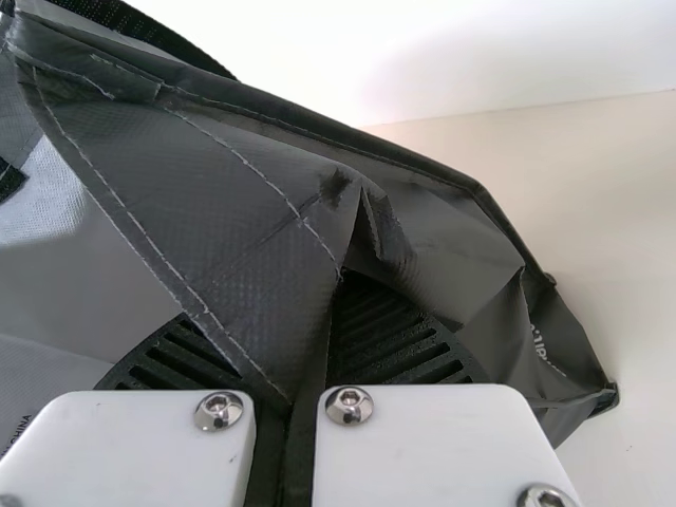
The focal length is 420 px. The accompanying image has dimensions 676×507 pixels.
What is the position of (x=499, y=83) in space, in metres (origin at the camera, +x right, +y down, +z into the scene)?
(0.169, -0.178, 0.435)

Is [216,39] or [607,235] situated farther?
[216,39]

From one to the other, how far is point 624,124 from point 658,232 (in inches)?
4.51

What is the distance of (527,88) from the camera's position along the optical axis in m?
0.427

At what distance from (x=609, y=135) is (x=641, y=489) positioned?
296 millimetres

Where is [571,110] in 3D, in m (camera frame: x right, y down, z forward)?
(0.239, -0.146, 0.420)

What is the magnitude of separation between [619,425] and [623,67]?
0.299 meters

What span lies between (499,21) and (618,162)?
6.53 inches

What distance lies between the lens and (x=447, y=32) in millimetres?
395

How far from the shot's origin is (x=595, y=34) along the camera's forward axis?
339 millimetres

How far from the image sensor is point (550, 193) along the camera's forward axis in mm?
404

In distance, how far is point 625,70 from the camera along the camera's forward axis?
1.184 feet

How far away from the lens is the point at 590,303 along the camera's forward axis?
0.346 m

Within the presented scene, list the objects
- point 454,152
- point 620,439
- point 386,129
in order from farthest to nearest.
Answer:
point 386,129, point 454,152, point 620,439

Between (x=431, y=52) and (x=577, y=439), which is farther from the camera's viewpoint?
(x=431, y=52)

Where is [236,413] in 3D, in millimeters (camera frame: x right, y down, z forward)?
(-16, 26, 66)

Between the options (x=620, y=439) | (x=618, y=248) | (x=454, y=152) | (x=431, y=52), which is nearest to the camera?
(x=620, y=439)

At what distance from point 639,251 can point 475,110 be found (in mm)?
244

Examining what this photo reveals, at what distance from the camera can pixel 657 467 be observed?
283 mm

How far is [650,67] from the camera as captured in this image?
35.0cm

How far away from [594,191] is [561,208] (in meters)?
0.030

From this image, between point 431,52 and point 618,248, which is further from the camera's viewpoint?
point 431,52

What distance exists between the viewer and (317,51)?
19.52 inches
